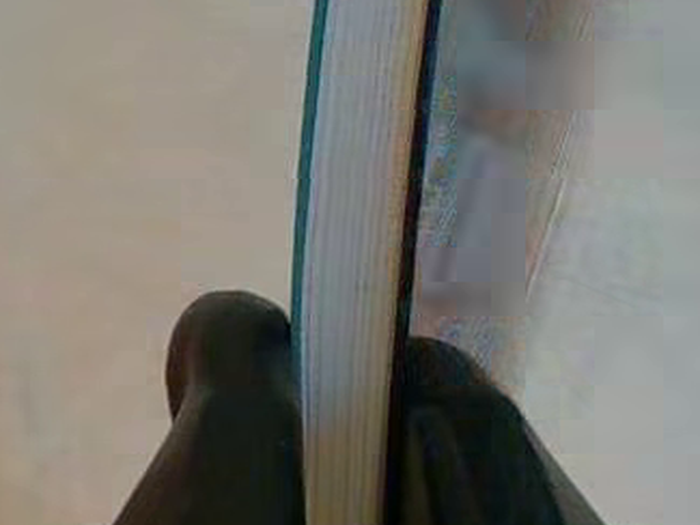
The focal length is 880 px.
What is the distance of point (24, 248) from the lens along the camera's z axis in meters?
0.35

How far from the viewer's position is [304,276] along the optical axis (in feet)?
0.26

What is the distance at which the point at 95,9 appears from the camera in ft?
1.64

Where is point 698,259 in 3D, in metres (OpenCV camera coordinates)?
(0.154, -0.001, 0.407)

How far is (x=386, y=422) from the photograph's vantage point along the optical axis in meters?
0.08

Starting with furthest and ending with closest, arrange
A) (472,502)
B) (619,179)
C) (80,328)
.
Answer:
(619,179)
(80,328)
(472,502)

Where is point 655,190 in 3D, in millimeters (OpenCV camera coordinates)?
(146, -34, 441)

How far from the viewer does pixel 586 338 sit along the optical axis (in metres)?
0.36

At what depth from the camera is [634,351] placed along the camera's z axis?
1.174ft

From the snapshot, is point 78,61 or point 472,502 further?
point 78,61

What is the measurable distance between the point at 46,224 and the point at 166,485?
0.31 meters

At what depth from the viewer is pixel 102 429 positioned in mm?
284

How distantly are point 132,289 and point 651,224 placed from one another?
0.24 meters

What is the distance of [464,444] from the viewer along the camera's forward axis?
0.245 ft

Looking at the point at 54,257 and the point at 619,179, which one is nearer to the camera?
the point at 54,257

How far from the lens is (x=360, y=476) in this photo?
80 millimetres

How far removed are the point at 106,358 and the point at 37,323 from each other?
0.03 metres

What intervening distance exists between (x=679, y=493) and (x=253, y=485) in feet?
0.91

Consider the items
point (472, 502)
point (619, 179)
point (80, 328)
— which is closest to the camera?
point (472, 502)

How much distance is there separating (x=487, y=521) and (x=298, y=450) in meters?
0.02

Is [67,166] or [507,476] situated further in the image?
[67,166]

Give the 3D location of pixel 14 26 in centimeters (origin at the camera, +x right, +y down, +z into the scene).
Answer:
(-18.6, -13.1, 47.2)

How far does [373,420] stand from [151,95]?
391mm
